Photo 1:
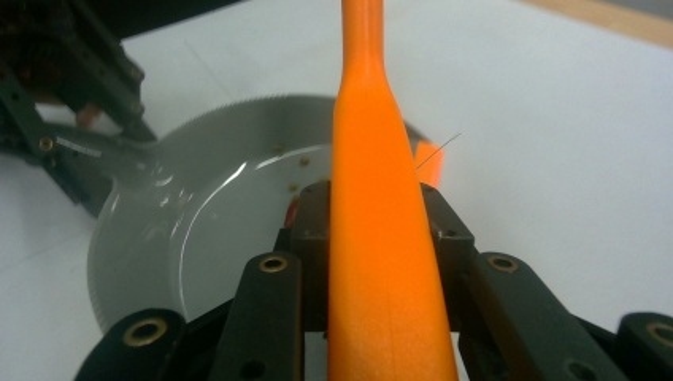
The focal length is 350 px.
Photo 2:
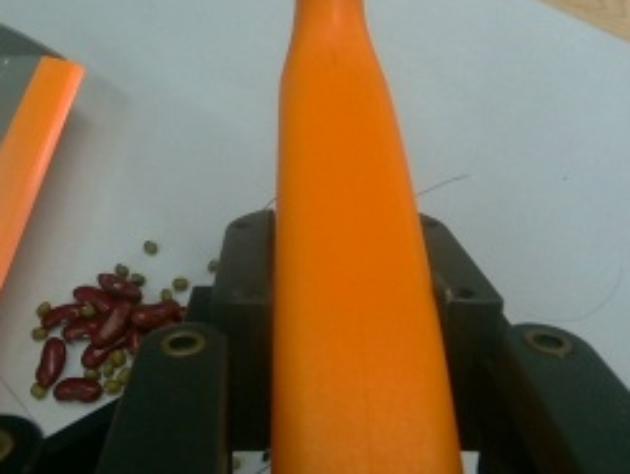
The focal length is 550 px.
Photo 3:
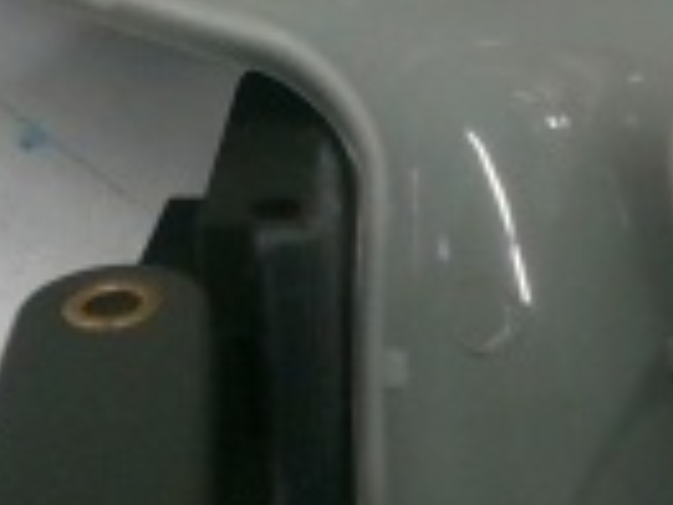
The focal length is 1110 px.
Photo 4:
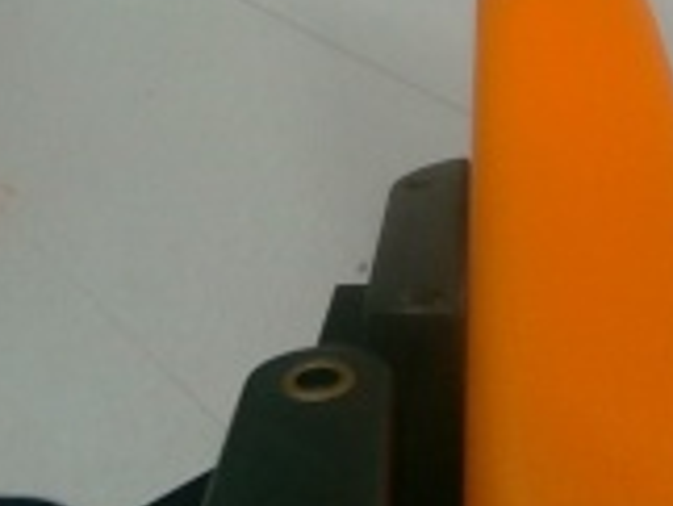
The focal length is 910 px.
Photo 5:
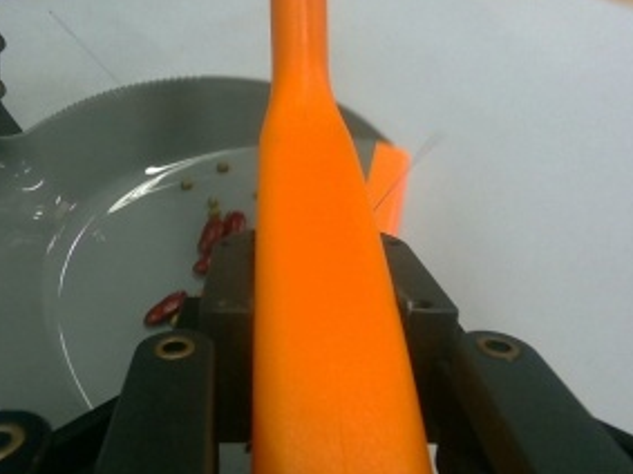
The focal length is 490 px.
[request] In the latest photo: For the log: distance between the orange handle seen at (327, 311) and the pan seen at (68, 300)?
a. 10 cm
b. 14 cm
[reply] b
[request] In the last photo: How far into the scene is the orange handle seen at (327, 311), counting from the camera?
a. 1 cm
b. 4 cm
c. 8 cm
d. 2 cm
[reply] c
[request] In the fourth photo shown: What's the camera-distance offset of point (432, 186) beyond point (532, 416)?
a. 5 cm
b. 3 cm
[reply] b
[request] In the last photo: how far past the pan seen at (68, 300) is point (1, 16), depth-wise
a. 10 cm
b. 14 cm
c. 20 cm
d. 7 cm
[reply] b
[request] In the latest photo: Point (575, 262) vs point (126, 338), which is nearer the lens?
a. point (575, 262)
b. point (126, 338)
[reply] b
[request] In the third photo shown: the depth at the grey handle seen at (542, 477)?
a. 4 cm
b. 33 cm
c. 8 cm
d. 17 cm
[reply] c
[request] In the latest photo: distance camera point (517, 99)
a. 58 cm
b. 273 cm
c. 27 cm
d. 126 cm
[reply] c
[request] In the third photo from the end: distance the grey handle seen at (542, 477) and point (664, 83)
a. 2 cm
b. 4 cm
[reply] b
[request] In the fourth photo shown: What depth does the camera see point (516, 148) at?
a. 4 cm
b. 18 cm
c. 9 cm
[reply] c
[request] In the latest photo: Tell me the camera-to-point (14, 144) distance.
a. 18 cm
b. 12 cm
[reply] a
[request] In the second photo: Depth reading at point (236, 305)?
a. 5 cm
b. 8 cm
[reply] b
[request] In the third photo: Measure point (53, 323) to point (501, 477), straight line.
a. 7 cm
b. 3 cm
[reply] b
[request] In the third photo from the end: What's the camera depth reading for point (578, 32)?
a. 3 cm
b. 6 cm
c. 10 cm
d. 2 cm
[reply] c
